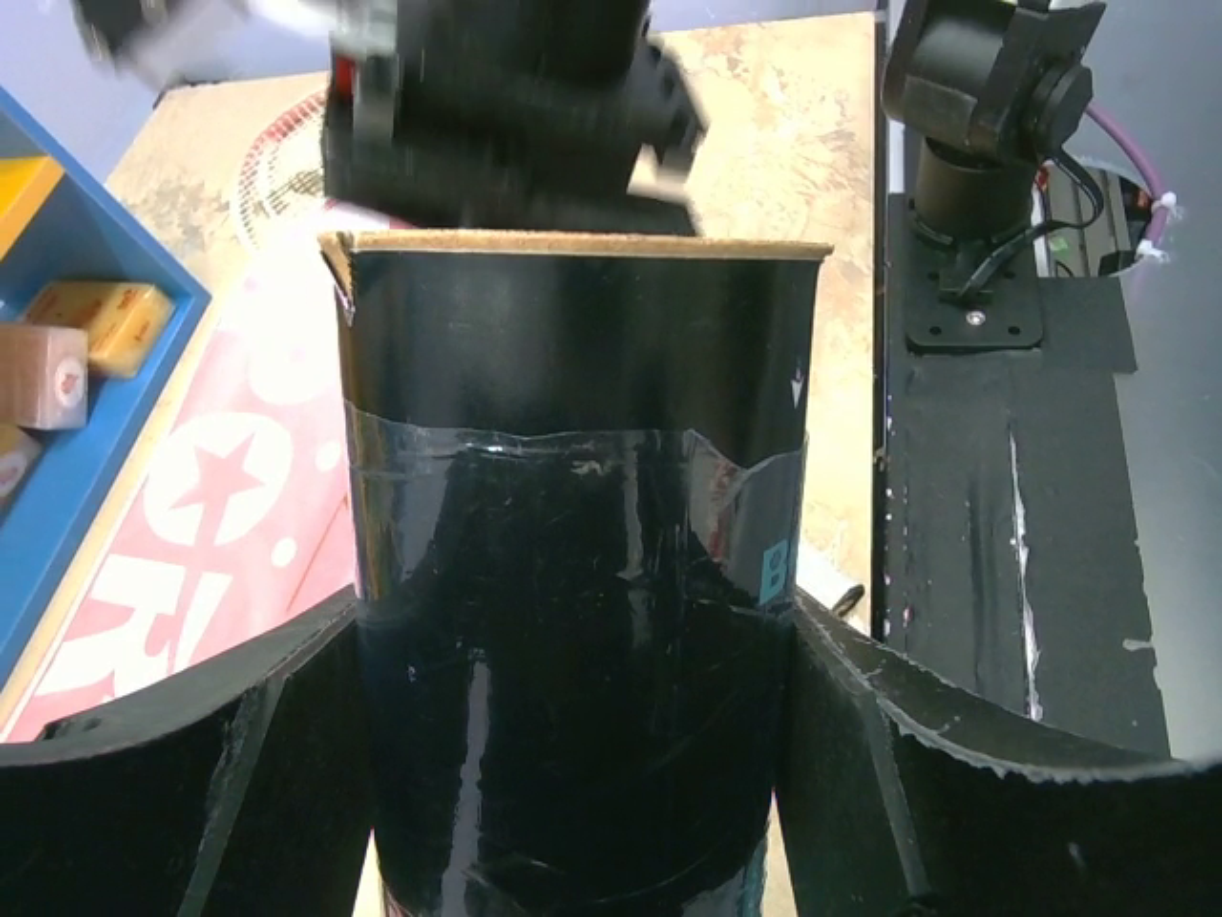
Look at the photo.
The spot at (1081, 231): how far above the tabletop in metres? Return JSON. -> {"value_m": 0.000}
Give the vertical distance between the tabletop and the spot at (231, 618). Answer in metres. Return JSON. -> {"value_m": 0.020}
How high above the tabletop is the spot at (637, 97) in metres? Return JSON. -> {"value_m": 0.240}
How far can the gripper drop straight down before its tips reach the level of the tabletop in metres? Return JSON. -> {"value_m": 0.220}
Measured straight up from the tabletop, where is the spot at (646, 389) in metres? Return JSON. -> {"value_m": 0.291}
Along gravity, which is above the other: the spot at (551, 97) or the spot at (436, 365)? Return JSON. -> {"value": "spot at (436, 365)"}
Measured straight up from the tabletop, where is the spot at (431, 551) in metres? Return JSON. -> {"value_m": 0.281}
